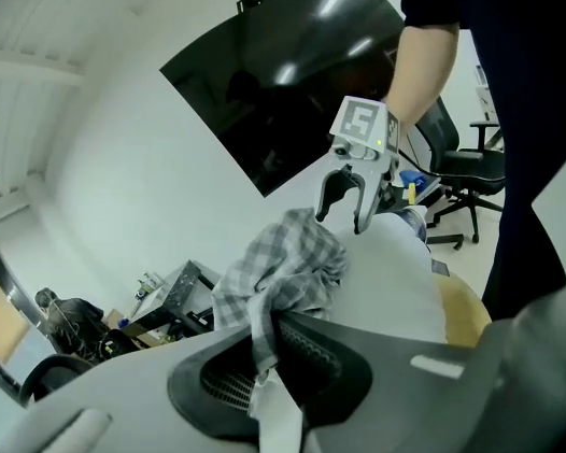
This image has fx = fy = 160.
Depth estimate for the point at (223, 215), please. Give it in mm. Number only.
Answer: 1100
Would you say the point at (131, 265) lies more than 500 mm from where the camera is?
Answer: yes
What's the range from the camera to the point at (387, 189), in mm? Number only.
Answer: 744
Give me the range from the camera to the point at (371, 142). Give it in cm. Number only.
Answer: 19.5
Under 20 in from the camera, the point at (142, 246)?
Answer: no
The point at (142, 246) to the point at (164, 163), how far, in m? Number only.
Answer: 0.770
